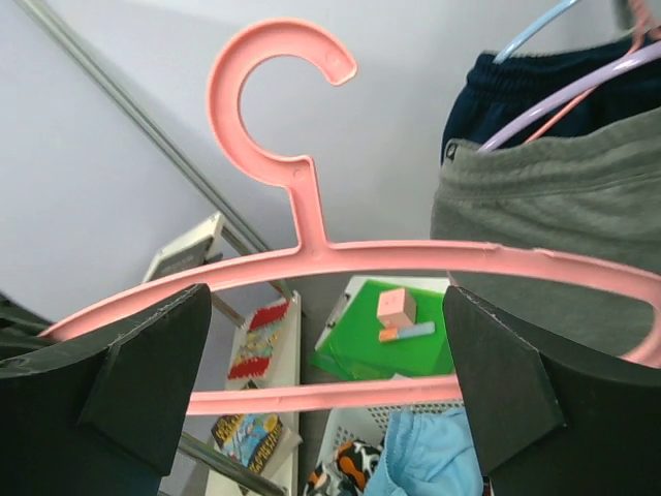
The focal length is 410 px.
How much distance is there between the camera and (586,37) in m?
0.559

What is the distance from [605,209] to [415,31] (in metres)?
0.462

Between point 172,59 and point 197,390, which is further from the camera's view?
point 197,390

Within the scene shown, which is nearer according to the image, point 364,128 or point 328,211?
point 364,128

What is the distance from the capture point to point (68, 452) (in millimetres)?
72

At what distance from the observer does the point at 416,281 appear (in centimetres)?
89.8

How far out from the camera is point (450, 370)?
70.2 cm

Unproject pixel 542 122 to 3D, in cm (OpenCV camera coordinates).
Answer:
(17.6, -10.4, 33.5)

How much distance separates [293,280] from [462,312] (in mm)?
1070

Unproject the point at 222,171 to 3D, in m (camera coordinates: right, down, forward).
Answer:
(-0.276, -0.193, 1.019)

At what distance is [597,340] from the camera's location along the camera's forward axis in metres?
0.434

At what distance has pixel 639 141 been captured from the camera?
0.265m

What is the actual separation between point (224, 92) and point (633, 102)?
352 millimetres

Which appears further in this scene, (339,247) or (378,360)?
(378,360)

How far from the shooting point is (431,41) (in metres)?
0.635

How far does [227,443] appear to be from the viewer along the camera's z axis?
2.496 feet

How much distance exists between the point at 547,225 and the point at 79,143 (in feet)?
2.986

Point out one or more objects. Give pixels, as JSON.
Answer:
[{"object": "pink hanger", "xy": [313, 246]}]
